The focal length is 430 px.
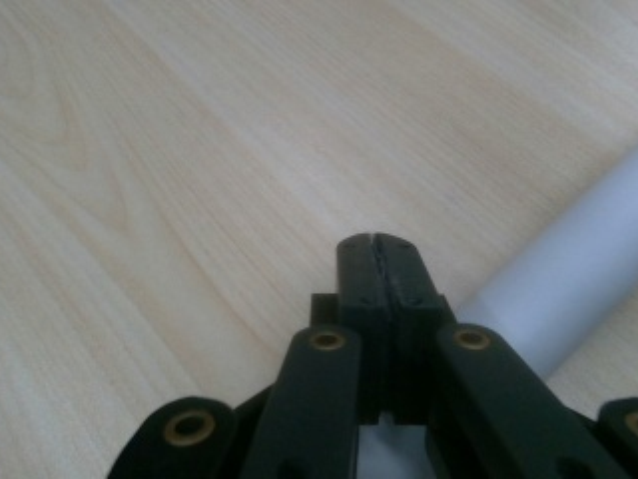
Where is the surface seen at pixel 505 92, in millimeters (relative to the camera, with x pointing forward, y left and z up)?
(147, -64, 51)

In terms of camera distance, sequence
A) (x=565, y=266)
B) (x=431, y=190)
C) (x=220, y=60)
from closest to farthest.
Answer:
(x=565, y=266)
(x=431, y=190)
(x=220, y=60)

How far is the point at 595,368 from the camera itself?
0.111 meters

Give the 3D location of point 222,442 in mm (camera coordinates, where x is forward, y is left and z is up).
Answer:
(53, 12, -25)

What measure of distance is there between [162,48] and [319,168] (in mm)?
84

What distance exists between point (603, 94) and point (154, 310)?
161mm

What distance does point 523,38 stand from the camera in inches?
6.13

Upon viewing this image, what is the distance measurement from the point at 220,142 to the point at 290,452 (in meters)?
0.120

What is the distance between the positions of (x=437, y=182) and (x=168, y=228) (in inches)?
3.40

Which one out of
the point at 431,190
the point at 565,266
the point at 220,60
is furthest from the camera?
the point at 220,60

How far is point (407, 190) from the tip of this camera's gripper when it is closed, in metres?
0.036

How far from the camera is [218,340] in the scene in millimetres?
123

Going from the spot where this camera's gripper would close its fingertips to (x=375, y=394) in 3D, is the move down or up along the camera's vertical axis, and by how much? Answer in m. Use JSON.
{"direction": "down", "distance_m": 0.021}

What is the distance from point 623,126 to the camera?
13.8 cm

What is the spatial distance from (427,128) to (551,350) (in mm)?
83

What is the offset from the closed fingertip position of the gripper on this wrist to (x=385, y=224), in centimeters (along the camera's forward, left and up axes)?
(2.0, -0.8, 1.1)

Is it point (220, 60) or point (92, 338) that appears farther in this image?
point (220, 60)

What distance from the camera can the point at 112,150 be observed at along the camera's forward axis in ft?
0.500

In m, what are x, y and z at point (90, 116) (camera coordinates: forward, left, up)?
(0.160, 0.083, 0.045)

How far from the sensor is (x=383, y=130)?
0.146 metres

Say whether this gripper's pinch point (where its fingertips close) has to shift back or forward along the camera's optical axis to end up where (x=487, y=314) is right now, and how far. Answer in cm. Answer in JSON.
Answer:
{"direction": "back", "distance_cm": 2.0}

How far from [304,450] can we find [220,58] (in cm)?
15.2

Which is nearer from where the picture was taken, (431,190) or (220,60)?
(431,190)

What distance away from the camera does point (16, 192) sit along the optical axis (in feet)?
0.491

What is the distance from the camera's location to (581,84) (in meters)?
0.146

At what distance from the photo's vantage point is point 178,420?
2.24 inches

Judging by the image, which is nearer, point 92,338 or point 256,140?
point 92,338
